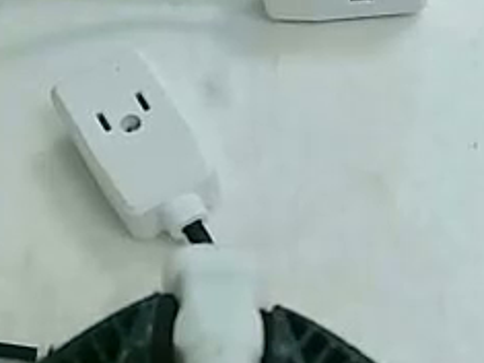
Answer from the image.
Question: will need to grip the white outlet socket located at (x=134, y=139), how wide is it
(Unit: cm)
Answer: 3.0

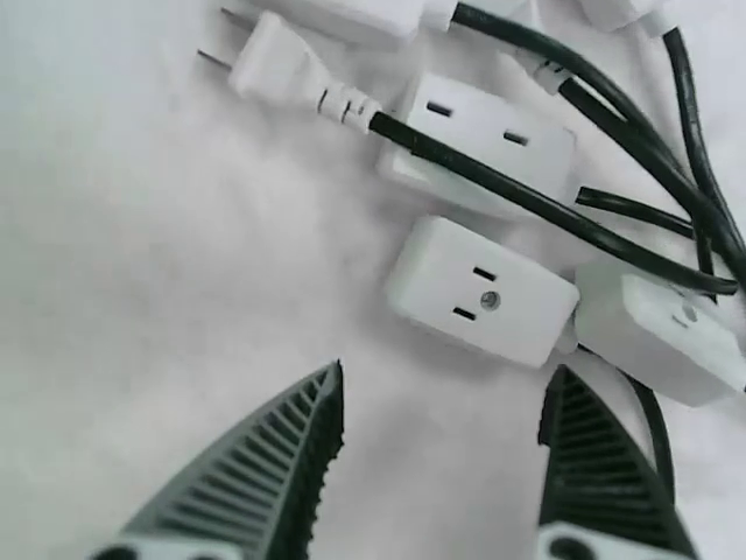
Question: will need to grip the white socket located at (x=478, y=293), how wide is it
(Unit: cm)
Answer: 2.9

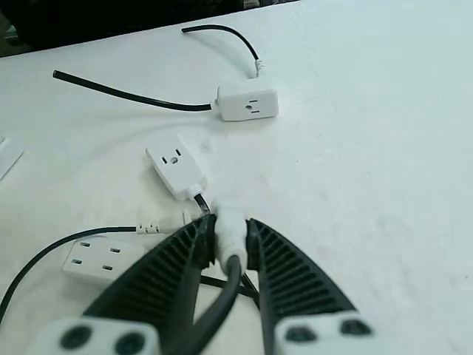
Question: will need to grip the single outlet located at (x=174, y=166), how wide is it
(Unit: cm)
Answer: 2.9

